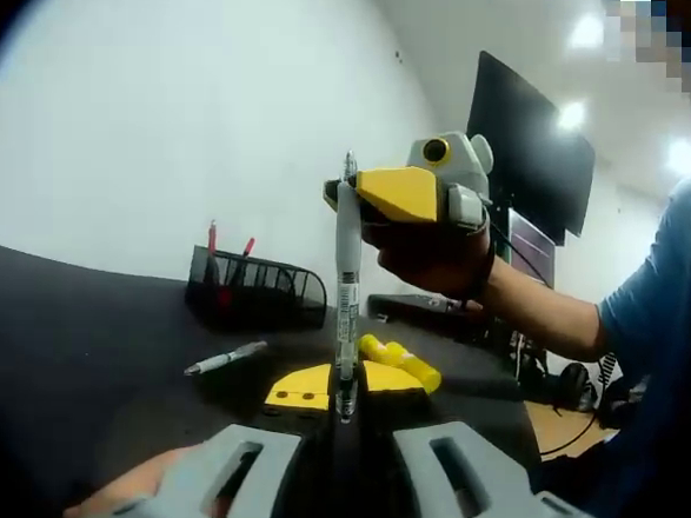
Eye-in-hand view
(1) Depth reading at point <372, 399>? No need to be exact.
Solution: Approximately 8 centimetres.
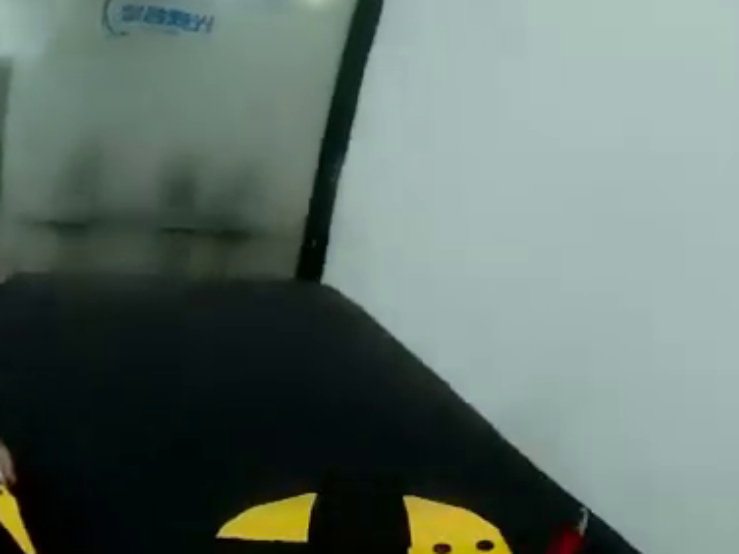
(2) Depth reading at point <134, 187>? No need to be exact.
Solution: Approximately 73 centimetres.
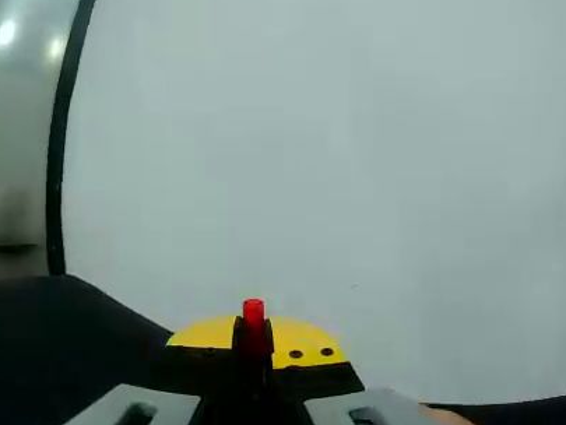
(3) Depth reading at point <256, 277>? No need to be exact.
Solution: Approximately 39 centimetres.
